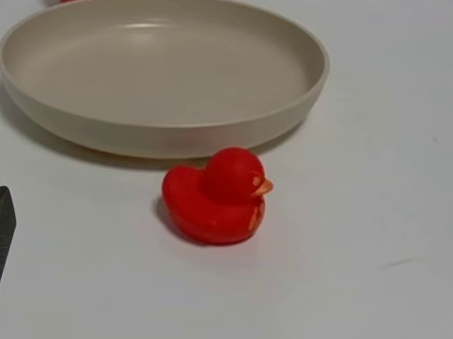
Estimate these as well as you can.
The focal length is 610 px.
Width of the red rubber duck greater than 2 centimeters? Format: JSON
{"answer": true}

